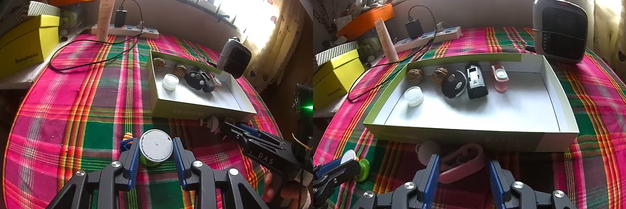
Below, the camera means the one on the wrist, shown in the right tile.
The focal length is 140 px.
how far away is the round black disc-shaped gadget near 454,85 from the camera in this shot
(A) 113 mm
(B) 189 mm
B

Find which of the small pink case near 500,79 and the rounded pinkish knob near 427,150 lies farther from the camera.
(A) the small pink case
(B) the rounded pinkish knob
A

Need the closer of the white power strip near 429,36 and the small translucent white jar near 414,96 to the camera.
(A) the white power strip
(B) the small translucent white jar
B

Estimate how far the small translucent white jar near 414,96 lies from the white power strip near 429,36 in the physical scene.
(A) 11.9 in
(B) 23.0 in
A

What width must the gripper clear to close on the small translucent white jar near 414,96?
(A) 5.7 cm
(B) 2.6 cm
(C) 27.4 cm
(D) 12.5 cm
B

